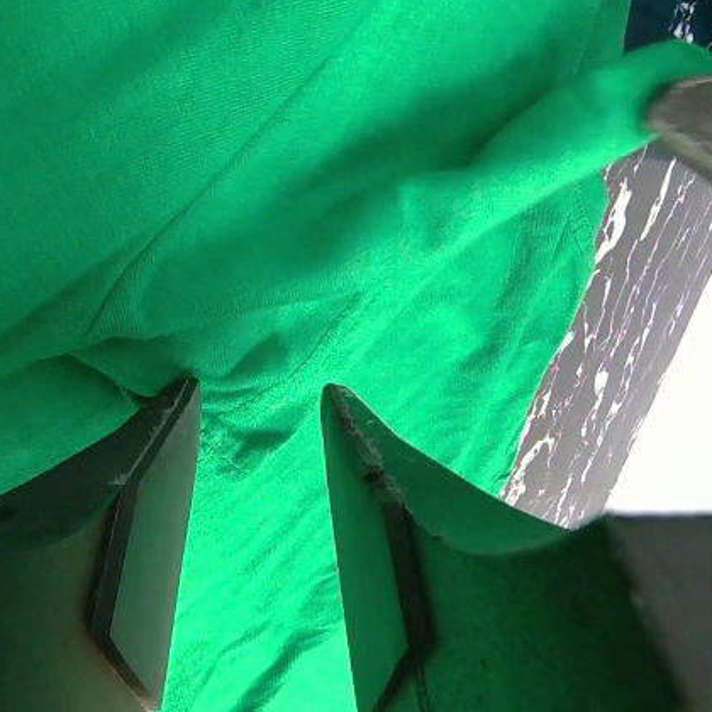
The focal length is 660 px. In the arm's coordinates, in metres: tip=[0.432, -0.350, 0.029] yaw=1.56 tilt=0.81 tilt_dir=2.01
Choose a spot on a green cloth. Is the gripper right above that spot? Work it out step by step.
Green cloth: pixel (65, 153)
Spot straight below the gripper: (241, 386)
Error right in the picture ≈ -0.036 m
Error up in the picture ≈ 0.063 m
Picture right, in the arm's axes = (cos(yaw), sin(yaw)) = (cos(1.56), sin(1.56)) = (0.011, 1.000)
Picture up, in the arm's axes = (-sin(yaw), cos(yaw)) = (-1.000, 0.011)
Move = error right · picture right + error up · picture up = -0.036 · (0.011, 1.000) + 0.063 · (-1.000, 0.011) = (-0.063, -0.035) m
Target = tip + move = (0.432, -0.350) + (-0.063, -0.035) = (0.369, -0.385) m
Distance to move = √((-0.063)² + (-0.035)²) = 0.072 m
Lined up (within 0.02 m)? 0.072 ≥ 0.02, so no
